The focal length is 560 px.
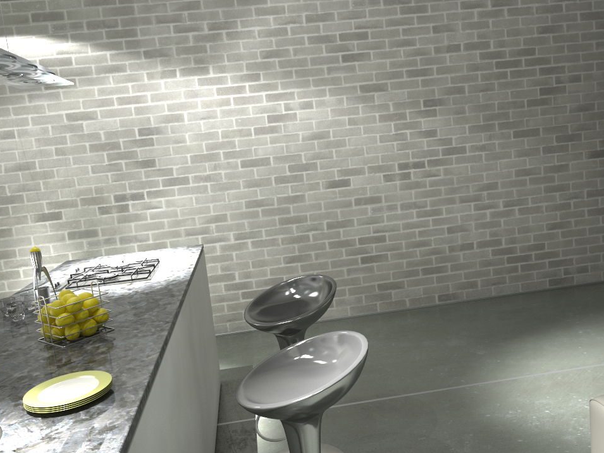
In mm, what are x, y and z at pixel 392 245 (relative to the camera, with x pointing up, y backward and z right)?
(-166, -4992, 806)

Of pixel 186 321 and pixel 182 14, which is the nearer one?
pixel 186 321

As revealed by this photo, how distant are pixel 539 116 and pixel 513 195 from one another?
2.42ft

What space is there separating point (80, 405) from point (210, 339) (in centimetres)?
212

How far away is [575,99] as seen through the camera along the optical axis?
500 centimetres

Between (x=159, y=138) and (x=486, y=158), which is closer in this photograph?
(x=159, y=138)

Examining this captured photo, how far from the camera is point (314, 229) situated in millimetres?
4897

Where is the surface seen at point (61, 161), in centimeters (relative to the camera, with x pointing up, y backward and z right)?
(53, -459, -196)

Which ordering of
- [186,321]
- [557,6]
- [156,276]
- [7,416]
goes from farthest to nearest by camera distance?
[557,6], [156,276], [186,321], [7,416]

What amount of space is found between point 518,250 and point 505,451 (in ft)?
9.01

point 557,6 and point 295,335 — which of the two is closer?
point 295,335

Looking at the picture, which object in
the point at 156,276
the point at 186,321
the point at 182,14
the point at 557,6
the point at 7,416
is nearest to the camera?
the point at 7,416

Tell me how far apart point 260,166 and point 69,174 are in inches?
61.6

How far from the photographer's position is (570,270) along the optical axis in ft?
17.1

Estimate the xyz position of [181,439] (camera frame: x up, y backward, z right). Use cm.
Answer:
(-75, -198, -42)

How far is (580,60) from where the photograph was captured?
4.95 metres

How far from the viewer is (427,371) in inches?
147

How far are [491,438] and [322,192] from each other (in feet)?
8.41

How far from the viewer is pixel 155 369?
167 cm

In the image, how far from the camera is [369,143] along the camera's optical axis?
4850 millimetres

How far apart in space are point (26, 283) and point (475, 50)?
4299 mm

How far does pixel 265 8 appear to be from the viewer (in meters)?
4.61

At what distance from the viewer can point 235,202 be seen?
479cm
